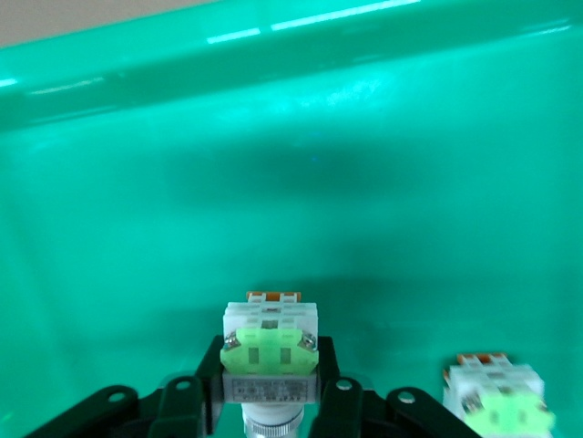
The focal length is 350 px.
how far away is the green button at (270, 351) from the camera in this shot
13.8 centimeters.
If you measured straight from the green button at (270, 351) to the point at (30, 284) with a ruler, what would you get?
13.8 centimeters.
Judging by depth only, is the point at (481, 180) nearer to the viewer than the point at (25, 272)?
Yes.
